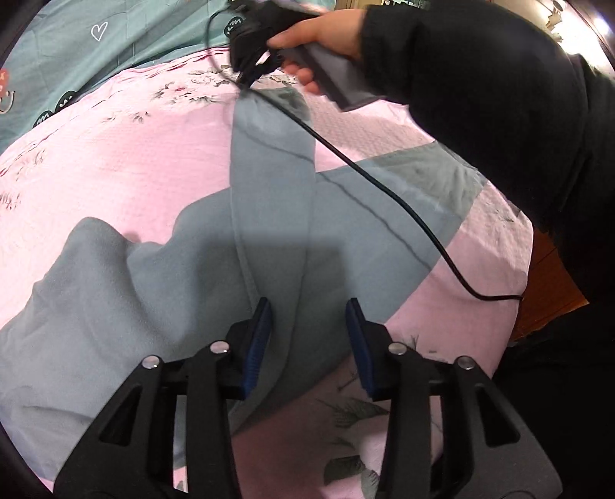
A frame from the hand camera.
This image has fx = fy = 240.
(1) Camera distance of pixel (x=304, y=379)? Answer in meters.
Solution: It's roughly 0.110 meters from the lens.
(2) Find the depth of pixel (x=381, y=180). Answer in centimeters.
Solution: Pixel (x=381, y=180) sits about 21.2 centimeters away.
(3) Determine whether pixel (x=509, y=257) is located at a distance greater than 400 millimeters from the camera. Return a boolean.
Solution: false
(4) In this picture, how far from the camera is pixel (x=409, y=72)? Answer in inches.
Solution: 4.6 inches or so.
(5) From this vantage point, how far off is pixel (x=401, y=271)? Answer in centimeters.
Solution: Pixel (x=401, y=271) sits about 15.6 centimeters away.
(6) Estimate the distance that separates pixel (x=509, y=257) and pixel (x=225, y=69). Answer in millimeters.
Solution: Roughly 568 millimeters in a straight line.
